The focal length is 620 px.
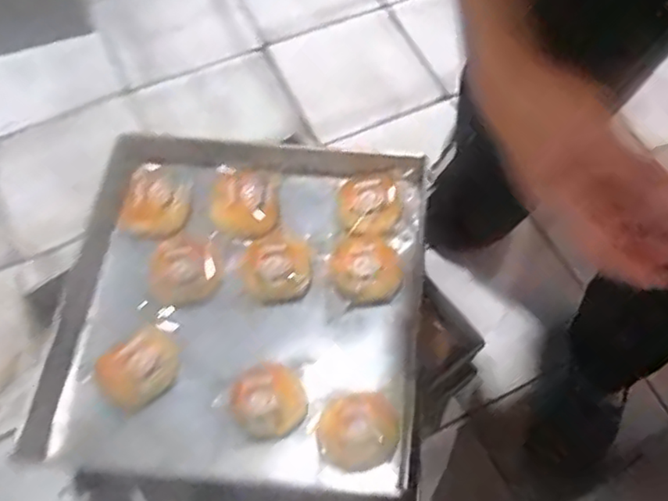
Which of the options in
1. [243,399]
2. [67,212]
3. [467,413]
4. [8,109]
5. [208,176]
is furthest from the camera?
[8,109]

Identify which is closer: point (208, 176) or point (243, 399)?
point (243, 399)

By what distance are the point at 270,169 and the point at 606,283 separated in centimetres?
56.4

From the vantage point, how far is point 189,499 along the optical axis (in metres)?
0.726

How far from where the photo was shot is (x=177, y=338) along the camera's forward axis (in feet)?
2.693

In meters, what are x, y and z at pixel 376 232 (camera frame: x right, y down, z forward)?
(0.061, -0.025, 0.889)

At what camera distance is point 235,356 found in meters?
0.827

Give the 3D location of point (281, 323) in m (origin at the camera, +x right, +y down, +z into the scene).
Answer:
(-0.069, 0.099, 0.847)

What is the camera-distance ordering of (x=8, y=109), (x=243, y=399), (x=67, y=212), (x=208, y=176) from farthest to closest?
1. (x=8, y=109)
2. (x=67, y=212)
3. (x=208, y=176)
4. (x=243, y=399)

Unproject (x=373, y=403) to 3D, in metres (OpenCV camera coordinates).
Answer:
(0.049, 0.185, 0.746)

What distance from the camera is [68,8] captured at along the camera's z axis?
1.567m

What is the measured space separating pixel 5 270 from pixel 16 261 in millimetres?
25

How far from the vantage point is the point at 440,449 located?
3.309ft

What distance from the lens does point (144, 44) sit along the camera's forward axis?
4.811 feet

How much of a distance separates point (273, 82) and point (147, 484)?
3.034 feet

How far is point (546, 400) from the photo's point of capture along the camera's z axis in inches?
39.87

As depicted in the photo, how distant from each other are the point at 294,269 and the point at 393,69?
2.284 feet

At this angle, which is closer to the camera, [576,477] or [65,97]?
[576,477]

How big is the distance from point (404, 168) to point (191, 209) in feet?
1.031

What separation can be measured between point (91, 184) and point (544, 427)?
96.9cm

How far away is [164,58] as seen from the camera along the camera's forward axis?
1445mm

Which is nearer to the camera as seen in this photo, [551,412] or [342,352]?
[342,352]

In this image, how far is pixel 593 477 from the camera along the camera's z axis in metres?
0.922
